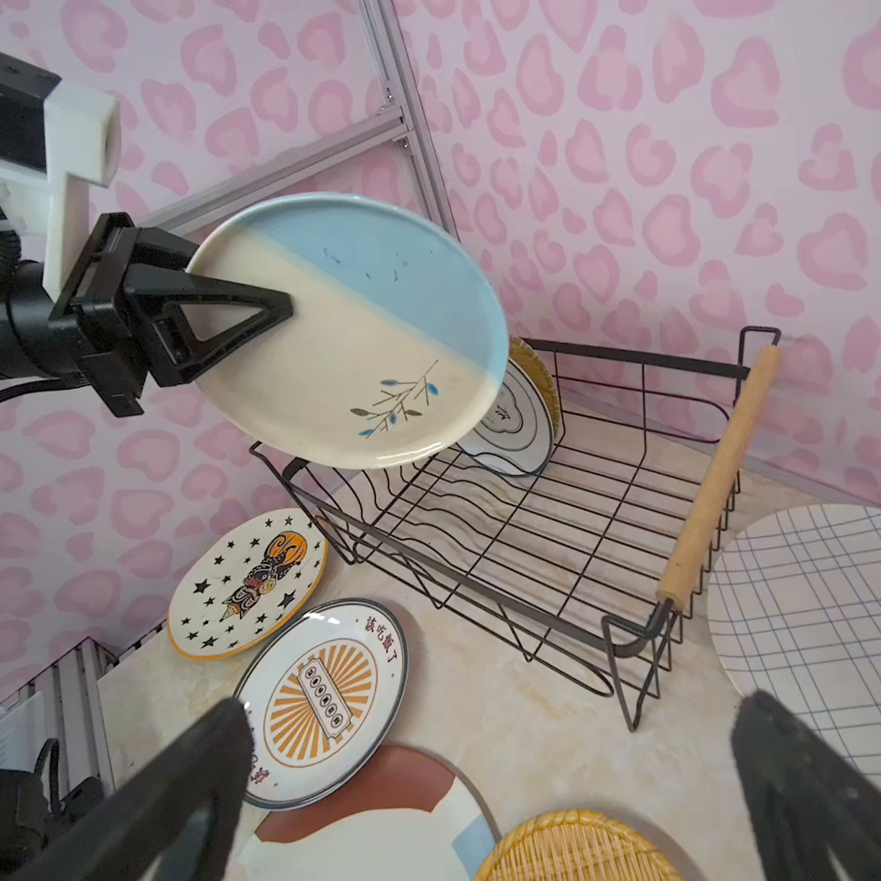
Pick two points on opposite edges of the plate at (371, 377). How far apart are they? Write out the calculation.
Actual span ≈ 17.1 cm
Edge pixels: (339, 195), (360, 468)
Span in pixels = √((360 - 339)² + (468 - 195)²) = 274 px
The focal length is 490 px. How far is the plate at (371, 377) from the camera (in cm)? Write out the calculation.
Depth = focal length · actual span / span in pixels = 490 · 17.1 / 274 = 30.6 cm
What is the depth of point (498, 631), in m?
0.523
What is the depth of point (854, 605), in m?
0.439
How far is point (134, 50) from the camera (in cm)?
53.0
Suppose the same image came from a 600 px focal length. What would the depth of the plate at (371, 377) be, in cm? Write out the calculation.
Depth = focal length · actual span / span in pixels = 600 · 17.1 / 274 = 37.4 cm
